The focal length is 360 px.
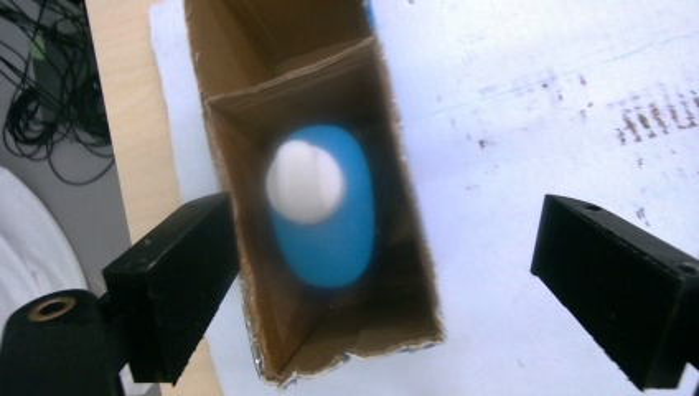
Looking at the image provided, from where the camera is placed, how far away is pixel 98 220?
1.13 metres

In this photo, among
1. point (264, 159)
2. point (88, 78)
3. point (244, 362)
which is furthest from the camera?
point (88, 78)

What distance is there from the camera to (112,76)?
16.24 inches

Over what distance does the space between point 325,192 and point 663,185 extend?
318 mm

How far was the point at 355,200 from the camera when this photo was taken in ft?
0.53

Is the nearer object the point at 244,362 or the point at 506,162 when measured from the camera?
the point at 506,162

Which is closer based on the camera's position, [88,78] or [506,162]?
[506,162]

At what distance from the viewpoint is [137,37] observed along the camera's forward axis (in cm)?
40.8

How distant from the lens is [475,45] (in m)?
0.33

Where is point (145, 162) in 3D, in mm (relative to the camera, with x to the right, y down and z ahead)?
(-227, -40, 396)

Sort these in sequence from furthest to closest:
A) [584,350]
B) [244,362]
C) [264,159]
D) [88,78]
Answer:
[88,78], [244,362], [584,350], [264,159]

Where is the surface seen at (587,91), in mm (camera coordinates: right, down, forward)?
(211, -95, 315)

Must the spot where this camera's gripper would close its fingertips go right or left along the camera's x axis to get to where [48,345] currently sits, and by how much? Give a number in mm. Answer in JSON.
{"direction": "left", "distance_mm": 55}

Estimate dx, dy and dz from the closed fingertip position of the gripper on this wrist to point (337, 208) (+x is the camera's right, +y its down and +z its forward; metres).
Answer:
(-0.015, -0.003, 0.038)

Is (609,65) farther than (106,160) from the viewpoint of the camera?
No

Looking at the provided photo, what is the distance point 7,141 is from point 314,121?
4.880ft

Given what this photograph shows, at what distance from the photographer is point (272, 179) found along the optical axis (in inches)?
5.74

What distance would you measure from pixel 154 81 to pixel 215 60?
0.769 ft

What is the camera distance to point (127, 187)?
400 mm

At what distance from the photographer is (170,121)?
0.39 meters

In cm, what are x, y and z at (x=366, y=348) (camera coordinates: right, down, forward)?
(0.8, 7.4, 17.6)

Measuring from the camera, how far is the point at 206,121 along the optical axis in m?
0.19

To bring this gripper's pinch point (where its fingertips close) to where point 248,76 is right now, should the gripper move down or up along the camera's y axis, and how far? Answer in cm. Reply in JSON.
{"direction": "up", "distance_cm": 9.9}

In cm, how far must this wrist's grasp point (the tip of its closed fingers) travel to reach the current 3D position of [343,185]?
4.1

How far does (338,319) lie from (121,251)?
1098 mm

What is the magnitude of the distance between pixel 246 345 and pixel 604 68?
41.9 cm

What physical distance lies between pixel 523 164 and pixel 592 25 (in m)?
0.14
